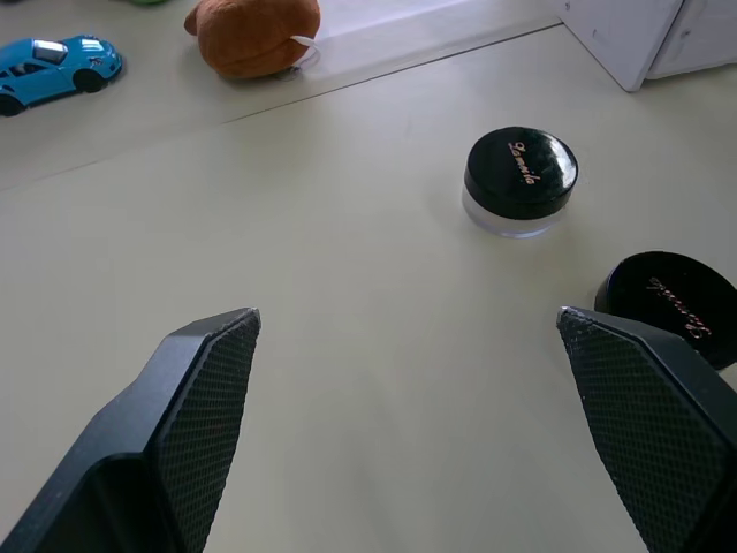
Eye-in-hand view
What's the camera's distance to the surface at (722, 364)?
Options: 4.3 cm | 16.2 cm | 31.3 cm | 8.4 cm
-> 16.2 cm
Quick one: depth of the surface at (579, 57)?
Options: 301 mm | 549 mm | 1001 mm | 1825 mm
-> 301 mm
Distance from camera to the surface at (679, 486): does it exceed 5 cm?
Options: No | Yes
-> Yes
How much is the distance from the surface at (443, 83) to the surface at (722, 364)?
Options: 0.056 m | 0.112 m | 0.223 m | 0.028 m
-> 0.223 m
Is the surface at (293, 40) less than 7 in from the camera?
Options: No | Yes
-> No
